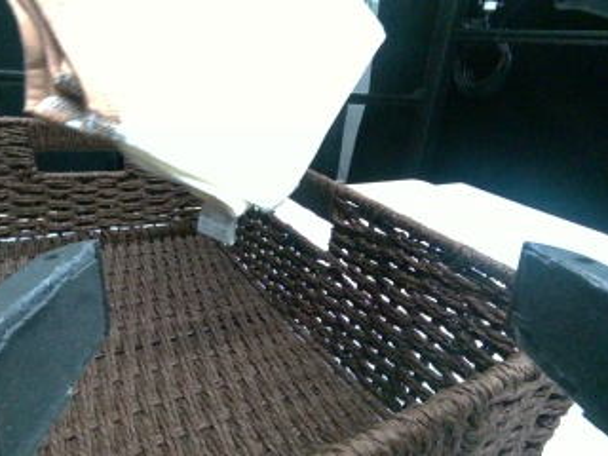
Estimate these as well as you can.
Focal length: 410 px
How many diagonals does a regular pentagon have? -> A regular pentagon has five diagonals.
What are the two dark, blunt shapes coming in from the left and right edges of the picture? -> Gripper fingers
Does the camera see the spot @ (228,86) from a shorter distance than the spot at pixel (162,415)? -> yes
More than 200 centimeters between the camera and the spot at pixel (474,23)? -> no
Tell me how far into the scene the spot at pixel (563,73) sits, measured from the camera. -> about 92.6 centimeters
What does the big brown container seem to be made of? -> It seems to be made of woven wicker or a similar fibre.
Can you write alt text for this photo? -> A pale, overexposed item hangs above a brown woven basket, with a dark gripper finger on each side.
